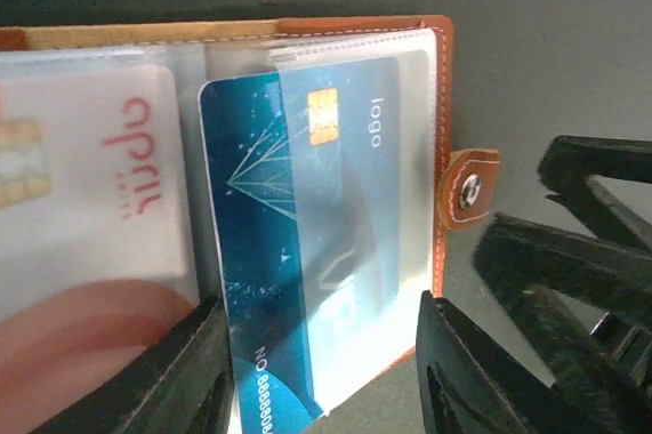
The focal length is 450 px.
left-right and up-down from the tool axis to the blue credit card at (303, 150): Left 5 millimeters and up 34 millimeters.
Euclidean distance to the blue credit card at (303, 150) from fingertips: 37 millimeters.
